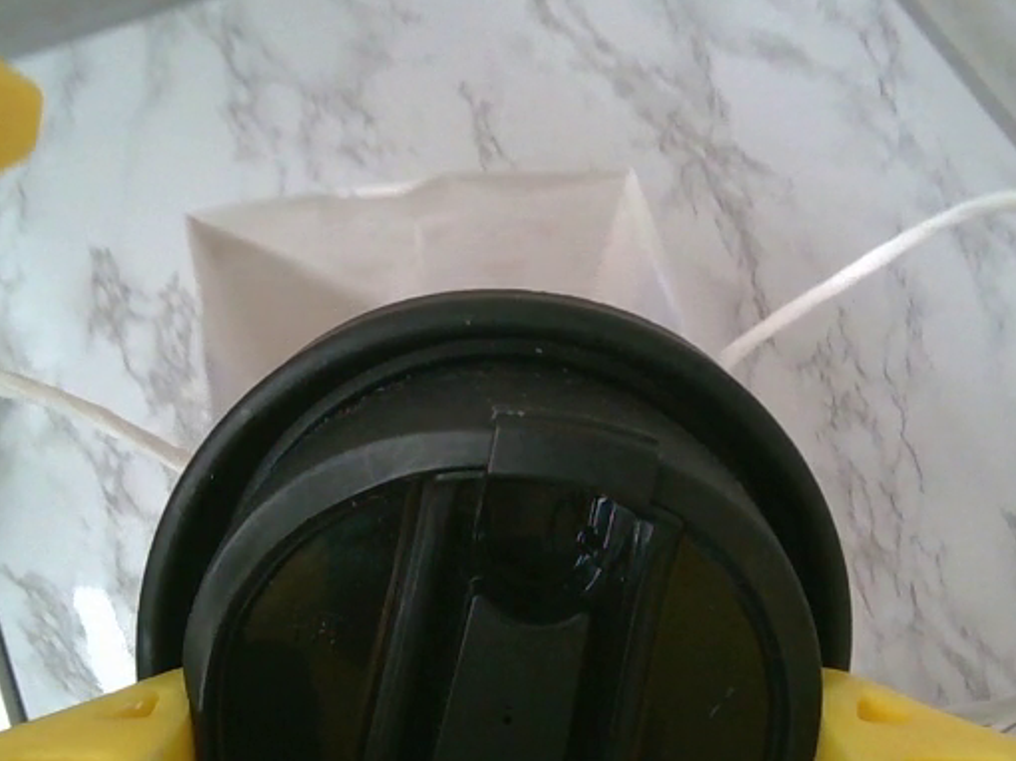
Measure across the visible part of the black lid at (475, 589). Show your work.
Physical size ~ 8.4 cm
Edge pixels: (146, 589), (845, 589)
Size in the image = 845 - 146 = 699 px
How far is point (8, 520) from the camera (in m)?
0.429
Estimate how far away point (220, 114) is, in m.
0.520
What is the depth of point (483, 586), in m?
0.079
